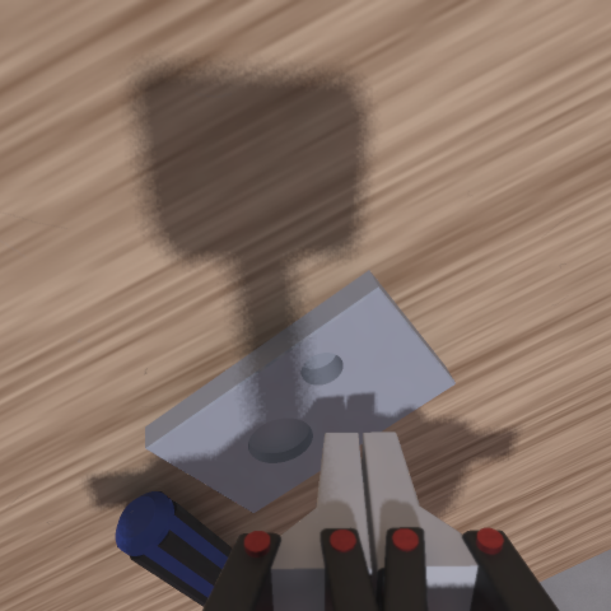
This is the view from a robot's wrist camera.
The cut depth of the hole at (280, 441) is 0.4 centimeters.
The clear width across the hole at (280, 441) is 1.9 centimeters.
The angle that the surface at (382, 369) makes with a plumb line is 90 degrees.
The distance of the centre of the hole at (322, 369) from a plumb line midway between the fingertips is 0.6 centimeters.
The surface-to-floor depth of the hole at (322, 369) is 0.7 centimeters.
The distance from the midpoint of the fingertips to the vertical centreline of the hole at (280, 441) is 2.5 centimeters.
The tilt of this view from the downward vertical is 38 degrees.
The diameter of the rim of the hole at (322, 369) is 1.1 centimeters.
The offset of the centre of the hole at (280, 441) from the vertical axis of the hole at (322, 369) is 2.8 centimeters.
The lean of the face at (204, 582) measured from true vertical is 84 degrees.
